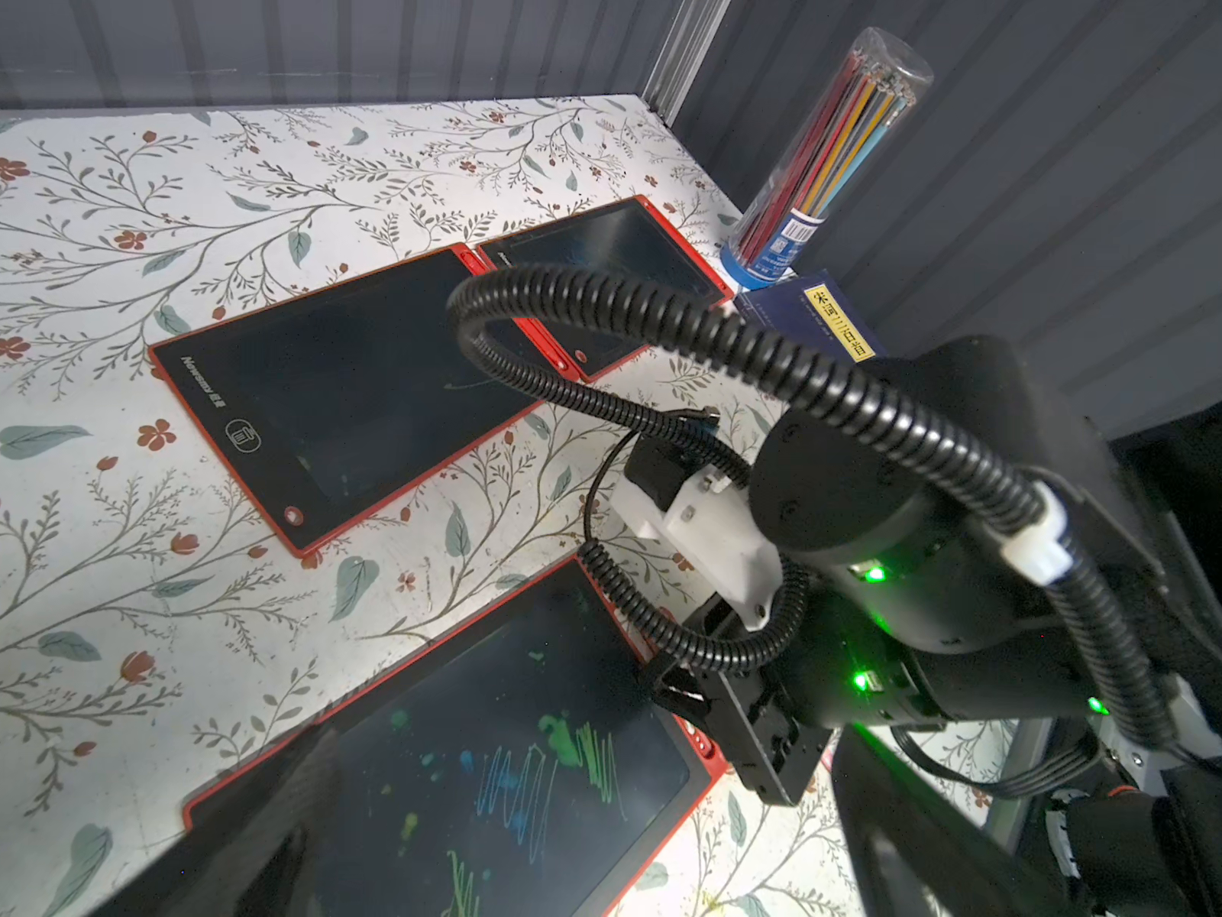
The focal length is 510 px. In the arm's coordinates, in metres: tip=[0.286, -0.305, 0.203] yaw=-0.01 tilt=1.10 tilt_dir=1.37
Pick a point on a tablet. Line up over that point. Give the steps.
Tablet: pixel (518, 778)
Going straight down, the gripper lands at: (445, 796)
Gap right in the picture ≈ 0.035 m
Gap up in the picture ≈ 0.008 m
Picture right, in the arm's axes = (cos(yaw), sin(yaw)) = (cos(-0.01), sin(-0.01)) = (1.000, -0.010)
Picture up, in the arm's axes = (-sin(yaw), cos(yaw)) = (0.010, 1.000)
Move = gap right × picture right + gap up × picture up = 0.035 × (1.000, -0.010) + 0.008 × (0.010, 1.000) = (0.035, 0.008) m
Target = tip + move = (0.286, -0.305) + (0.035, 0.008) = (0.321, -0.297) m
Distance to move = √(0.035² + 0.008²) = 0.036 m
Lined up before moving (within 0.02 m)? 0.036 ≥ 0.02, so no
